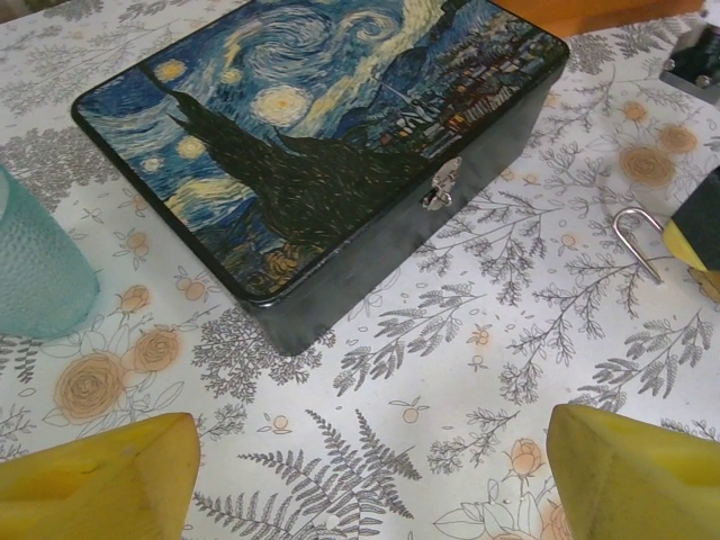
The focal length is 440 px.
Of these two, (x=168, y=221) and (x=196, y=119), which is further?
(x=196, y=119)

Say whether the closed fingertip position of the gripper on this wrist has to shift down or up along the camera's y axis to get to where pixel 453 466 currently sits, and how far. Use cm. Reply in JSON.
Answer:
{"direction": "down", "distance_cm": 7.1}

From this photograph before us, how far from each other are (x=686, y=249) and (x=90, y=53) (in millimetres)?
489

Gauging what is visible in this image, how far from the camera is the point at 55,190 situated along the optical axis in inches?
12.66

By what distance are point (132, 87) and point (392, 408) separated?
0.236m

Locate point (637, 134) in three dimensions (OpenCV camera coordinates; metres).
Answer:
(0.214, -0.107, 0.339)

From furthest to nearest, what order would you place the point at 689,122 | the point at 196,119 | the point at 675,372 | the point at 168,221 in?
the point at 689,122 > the point at 675,372 > the point at 196,119 > the point at 168,221

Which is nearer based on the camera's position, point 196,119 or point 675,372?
point 196,119

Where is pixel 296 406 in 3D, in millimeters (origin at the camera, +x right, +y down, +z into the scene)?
(-39, 78, 251)

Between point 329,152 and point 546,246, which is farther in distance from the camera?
point 546,246

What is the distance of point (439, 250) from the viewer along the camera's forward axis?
0.969 ft

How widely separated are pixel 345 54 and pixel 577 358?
228mm

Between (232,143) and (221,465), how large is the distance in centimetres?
17.3

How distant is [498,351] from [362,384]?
0.084 meters

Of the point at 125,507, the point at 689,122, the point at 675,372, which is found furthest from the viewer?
the point at 689,122

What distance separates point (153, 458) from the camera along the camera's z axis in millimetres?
77

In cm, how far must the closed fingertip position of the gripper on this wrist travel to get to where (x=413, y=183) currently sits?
14.5

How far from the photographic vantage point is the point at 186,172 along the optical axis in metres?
0.220

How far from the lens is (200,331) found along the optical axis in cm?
27.2

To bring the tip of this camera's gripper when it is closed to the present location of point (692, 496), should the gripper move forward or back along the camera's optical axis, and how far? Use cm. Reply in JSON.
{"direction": "back", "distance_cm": 3.6}

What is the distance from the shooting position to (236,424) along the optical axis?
24.7 cm

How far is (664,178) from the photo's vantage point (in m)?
0.321

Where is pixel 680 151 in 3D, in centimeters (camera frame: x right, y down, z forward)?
(24.2, -9.1, 33.2)

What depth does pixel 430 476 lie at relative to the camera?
23.4 cm

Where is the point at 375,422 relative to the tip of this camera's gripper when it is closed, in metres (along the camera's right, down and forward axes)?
(0.005, 0.051, 0.153)

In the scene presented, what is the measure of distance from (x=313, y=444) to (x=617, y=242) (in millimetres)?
238

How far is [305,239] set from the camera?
0.201 m
